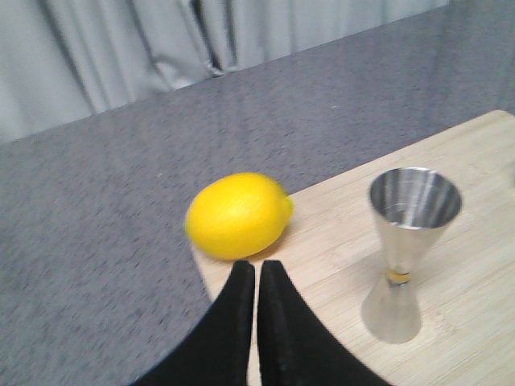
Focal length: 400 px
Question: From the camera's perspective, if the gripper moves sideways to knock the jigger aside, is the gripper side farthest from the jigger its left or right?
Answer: left

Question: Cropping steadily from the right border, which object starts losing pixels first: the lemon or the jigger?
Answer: the jigger

